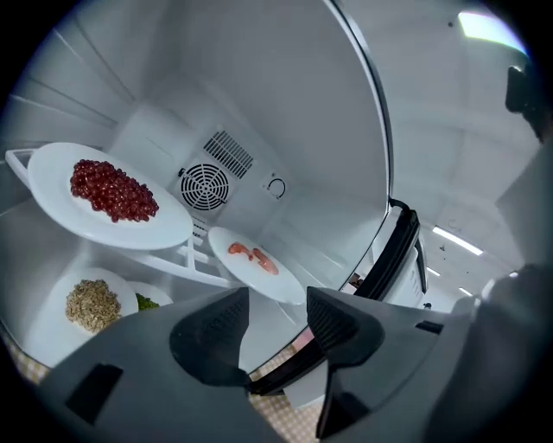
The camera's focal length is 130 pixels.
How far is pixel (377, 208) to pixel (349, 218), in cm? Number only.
5.4
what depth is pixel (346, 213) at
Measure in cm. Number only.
24.0
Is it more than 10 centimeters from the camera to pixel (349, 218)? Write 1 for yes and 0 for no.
1
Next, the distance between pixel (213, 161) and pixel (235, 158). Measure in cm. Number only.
4.3
